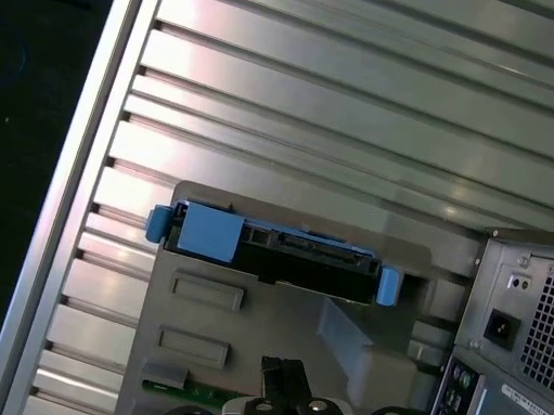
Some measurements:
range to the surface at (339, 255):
20.2 centimetres
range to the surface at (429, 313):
36.3 centimetres
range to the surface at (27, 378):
33.9 centimetres
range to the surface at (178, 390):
32.1 centimetres
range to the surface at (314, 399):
11.9 centimetres
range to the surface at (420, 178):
36.2 centimetres
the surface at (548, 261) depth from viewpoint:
30.4 centimetres
